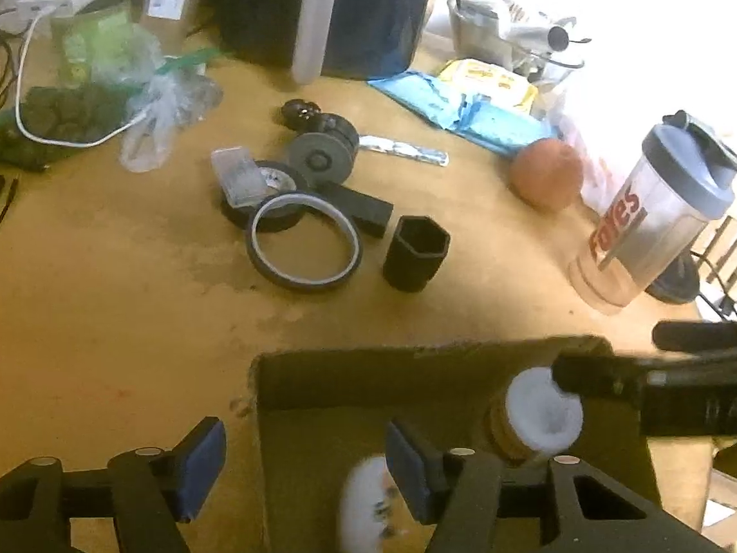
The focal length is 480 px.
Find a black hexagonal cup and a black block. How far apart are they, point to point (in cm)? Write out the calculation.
Black hexagonal cup: at (416, 253), depth ≈ 32.9 cm
Black block: at (363, 206), depth ≈ 39.2 cm
Difference in the image plane ≈ 5.6 cm
Depth difference = 39.2 - 32.9 = 6.3 cm
Total distance = sqrt(difference in the image plane^2 + depth difference^2) = sqrt(5.6^2 + 6.3^2) = 8.4 cm
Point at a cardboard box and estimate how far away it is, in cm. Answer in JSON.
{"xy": [440, 380], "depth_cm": 28.7}
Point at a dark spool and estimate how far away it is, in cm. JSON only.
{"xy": [321, 152], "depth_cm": 38.7}
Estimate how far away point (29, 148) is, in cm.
37.3
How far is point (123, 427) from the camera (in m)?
0.279
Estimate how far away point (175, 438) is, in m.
0.281
